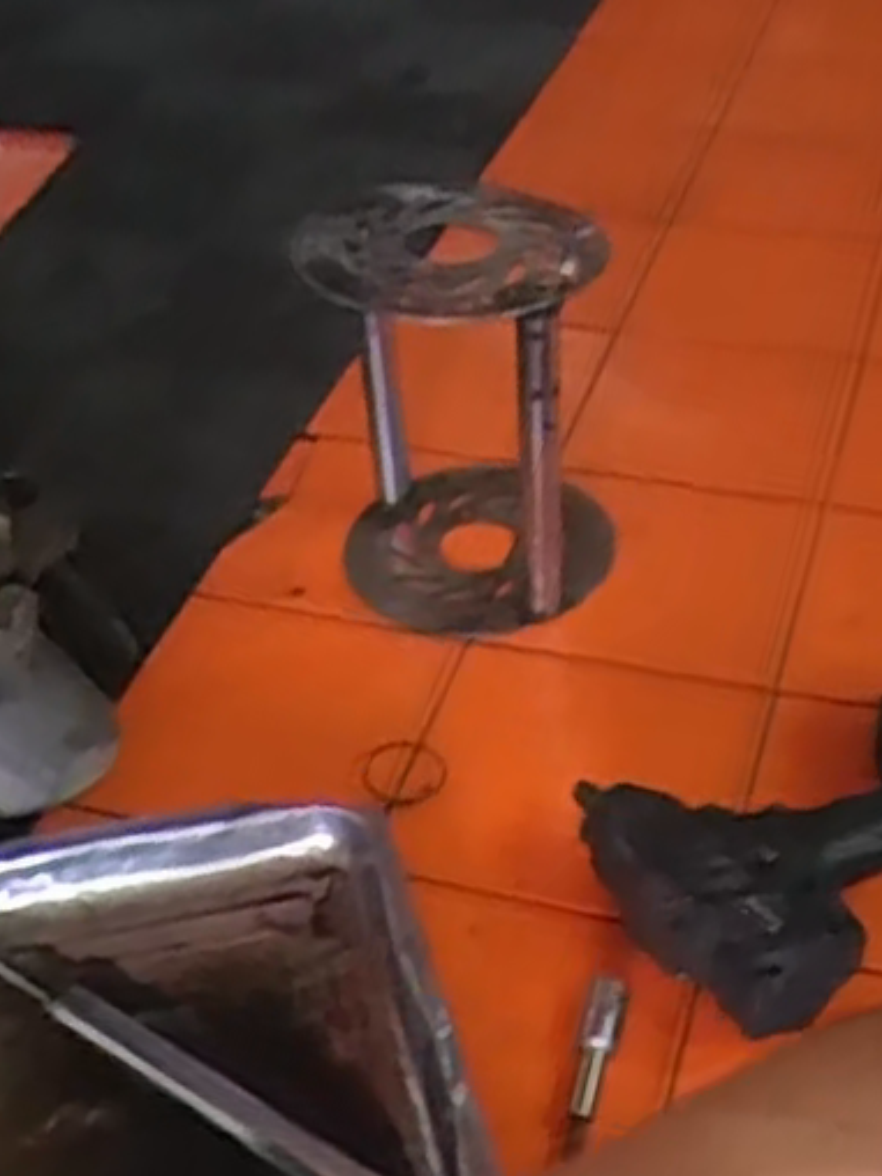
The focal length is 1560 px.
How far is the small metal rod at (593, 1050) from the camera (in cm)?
77.9
